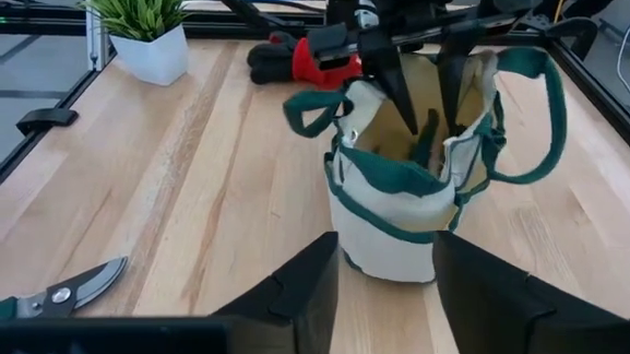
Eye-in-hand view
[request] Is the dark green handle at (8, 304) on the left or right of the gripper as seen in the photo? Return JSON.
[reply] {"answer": "left"}
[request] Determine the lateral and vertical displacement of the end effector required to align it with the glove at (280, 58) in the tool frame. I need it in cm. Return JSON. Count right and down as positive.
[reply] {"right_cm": -11.1, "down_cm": -4.8}
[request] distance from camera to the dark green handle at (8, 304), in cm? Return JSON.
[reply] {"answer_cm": 25.8}
